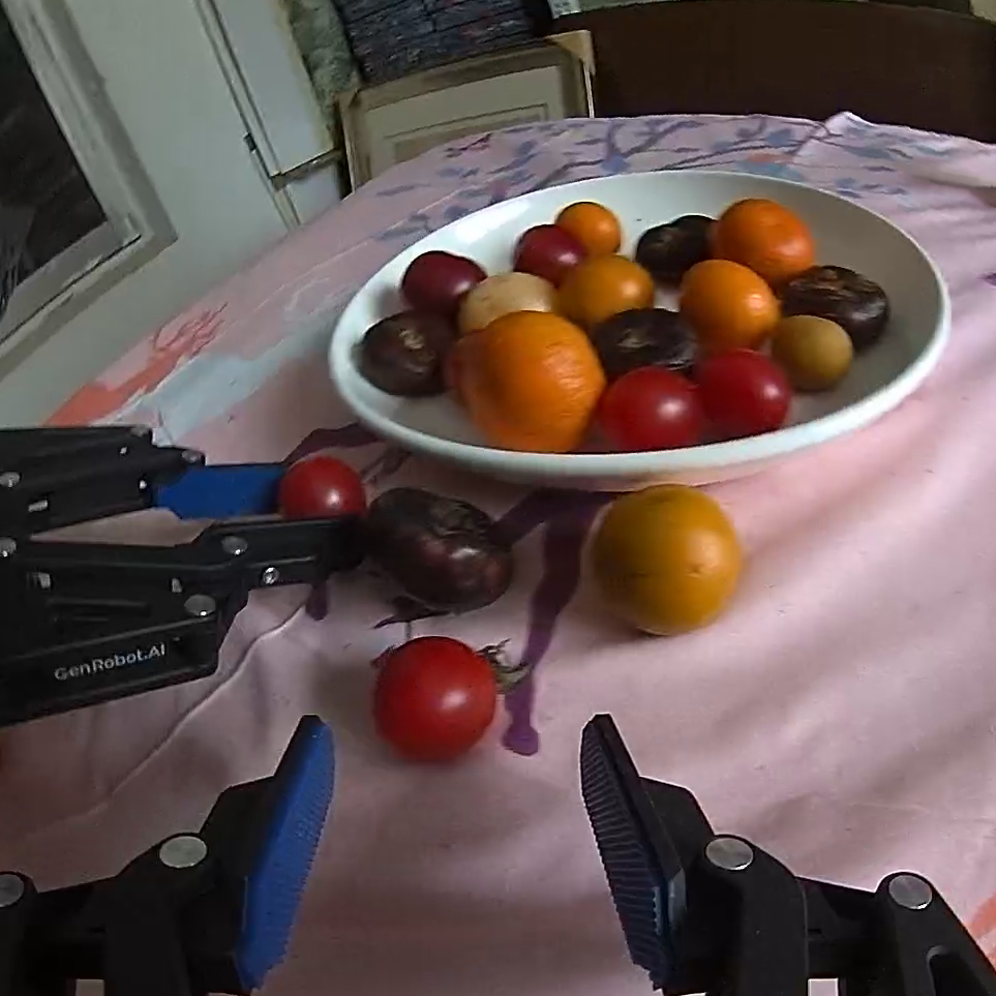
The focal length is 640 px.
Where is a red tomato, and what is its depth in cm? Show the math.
Pixel: (434, 689)
Edge pixels: (373, 699), (496, 699)
Span in the image = 496 − 373 = 123 px
True span ≈ 2.8 cm
Distance from the camera = focal length × true span ÷ span in the image = 640 × 2.8 ÷ 123 = 14.6 cm
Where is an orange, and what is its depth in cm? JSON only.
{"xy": [533, 376], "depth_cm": 18.1}
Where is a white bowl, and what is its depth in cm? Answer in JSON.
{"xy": [854, 236], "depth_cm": 22.0}
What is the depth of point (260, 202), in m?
1.283
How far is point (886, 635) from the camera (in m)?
0.136
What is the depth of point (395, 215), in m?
0.474
